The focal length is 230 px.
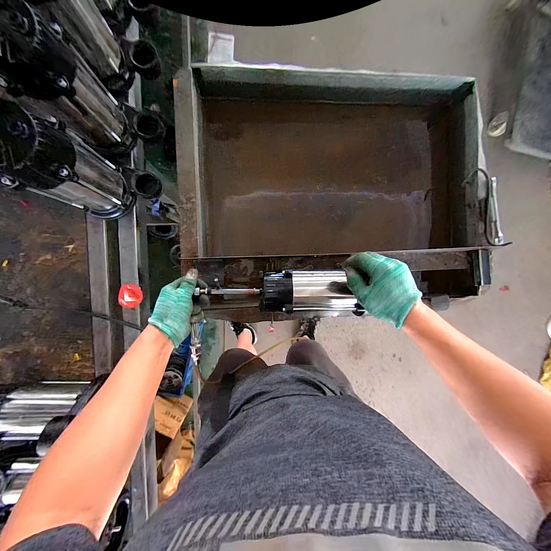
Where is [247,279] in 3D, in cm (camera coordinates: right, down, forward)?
(-6.6, 1.1, 54.7)

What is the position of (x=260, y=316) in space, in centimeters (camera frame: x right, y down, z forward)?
(-3.4, 9.4, 53.8)

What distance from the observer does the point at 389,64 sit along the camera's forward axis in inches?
55.85

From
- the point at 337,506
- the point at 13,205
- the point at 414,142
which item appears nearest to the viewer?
the point at 337,506

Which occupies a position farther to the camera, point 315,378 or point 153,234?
point 153,234

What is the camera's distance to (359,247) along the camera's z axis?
30.08 inches

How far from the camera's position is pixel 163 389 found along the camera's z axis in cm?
113.8

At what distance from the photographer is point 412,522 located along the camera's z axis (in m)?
0.177

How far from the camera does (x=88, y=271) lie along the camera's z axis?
0.515 meters

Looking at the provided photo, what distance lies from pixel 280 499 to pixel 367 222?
70.6 centimetres

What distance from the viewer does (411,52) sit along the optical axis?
1.371m

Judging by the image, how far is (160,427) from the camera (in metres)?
0.988

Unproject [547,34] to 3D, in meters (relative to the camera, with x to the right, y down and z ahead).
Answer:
(1.349, -1.197, 1.154)

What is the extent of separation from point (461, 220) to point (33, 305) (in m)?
1.049

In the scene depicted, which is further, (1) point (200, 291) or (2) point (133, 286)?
(2) point (133, 286)

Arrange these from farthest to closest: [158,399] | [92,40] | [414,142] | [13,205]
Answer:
[158,399]
[414,142]
[13,205]
[92,40]

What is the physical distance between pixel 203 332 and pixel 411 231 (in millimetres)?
1120

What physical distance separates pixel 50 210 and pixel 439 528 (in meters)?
0.762

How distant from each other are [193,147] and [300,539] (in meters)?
0.628

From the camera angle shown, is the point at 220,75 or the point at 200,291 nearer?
the point at 200,291

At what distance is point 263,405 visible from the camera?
0.358 metres

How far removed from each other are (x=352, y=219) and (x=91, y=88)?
67.0 cm

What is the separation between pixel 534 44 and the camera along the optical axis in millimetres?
1189
